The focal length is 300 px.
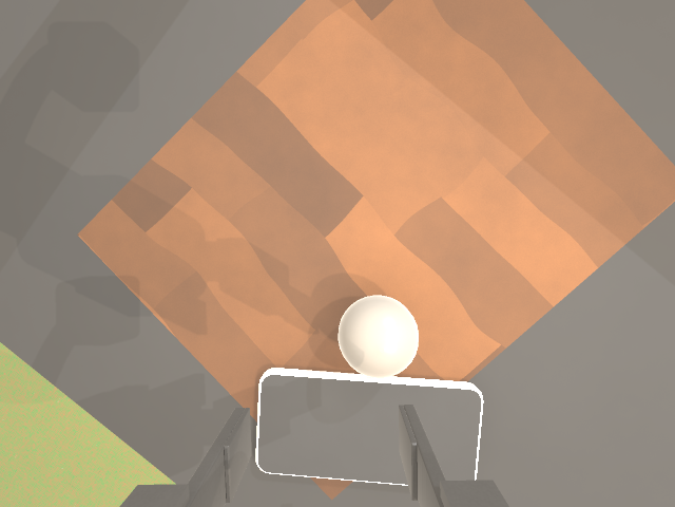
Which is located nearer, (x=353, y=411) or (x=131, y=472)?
(x=353, y=411)

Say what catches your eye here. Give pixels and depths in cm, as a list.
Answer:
- ball (378, 336): 16.2 cm
- phone (362, 425): 20.6 cm

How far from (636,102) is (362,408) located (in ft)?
0.889

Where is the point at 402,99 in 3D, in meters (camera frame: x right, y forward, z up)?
(0.043, 0.201, 0.103)

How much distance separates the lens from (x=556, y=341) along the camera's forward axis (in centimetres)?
20.6

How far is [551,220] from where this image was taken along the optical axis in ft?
0.662

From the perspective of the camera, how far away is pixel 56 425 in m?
1.102

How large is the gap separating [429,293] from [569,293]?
0.094 metres

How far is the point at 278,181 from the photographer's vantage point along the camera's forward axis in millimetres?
207

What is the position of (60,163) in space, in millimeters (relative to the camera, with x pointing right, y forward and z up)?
(-196, 212, 64)

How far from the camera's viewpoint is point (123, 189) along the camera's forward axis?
8.31 inches

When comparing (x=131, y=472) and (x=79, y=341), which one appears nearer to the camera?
(x=79, y=341)

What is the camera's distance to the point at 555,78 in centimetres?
19.7

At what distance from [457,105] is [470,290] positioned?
125 millimetres

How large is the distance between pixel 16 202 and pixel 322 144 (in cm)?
22.3

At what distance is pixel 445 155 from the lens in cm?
20.2

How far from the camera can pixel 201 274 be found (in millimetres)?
212
